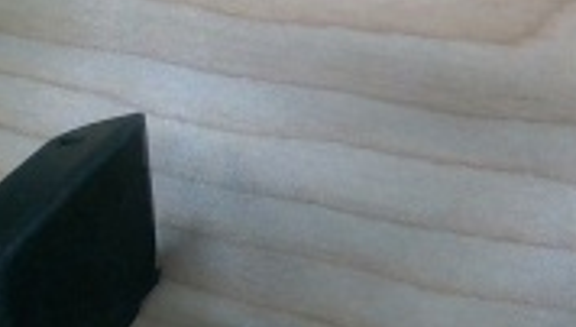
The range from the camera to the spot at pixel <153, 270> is 10 cm.
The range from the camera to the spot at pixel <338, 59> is 12 cm.
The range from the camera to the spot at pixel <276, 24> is 12 cm.
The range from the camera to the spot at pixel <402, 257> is 10 cm.
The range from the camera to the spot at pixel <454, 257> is 10 cm.
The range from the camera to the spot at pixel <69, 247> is 7 cm.
